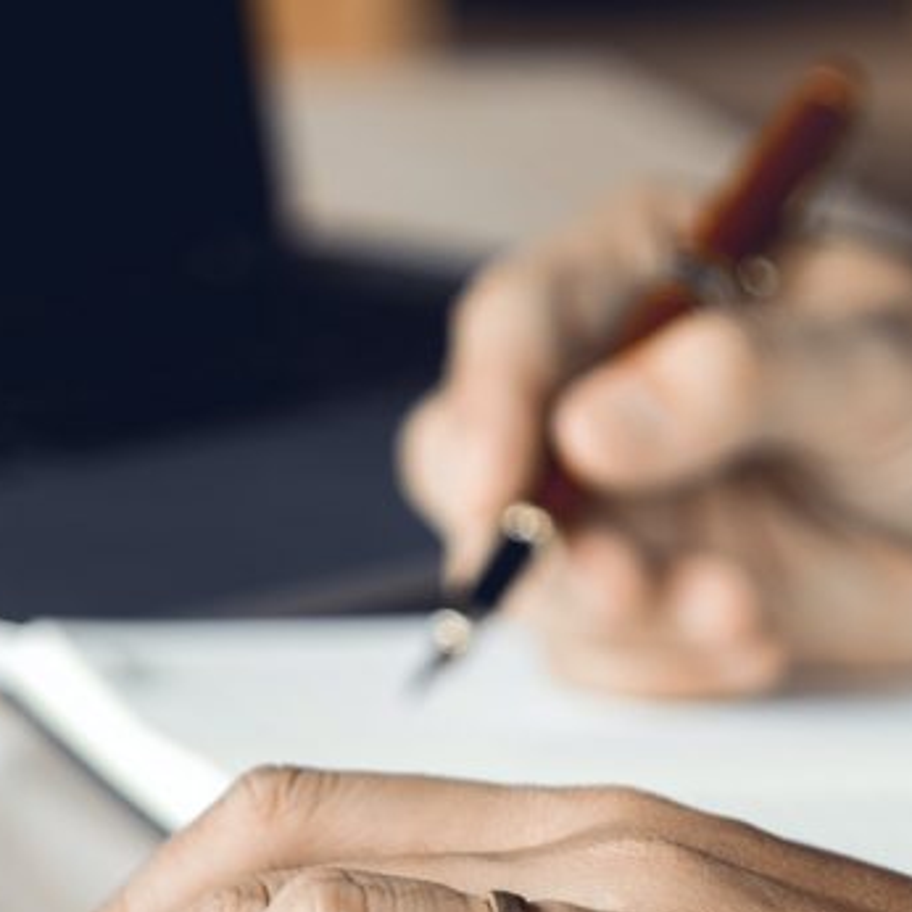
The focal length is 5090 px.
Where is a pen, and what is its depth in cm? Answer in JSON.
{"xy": [660, 307], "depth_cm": 87.3}
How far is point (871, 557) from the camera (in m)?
0.86
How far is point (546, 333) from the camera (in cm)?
86.5
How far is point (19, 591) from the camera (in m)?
0.85
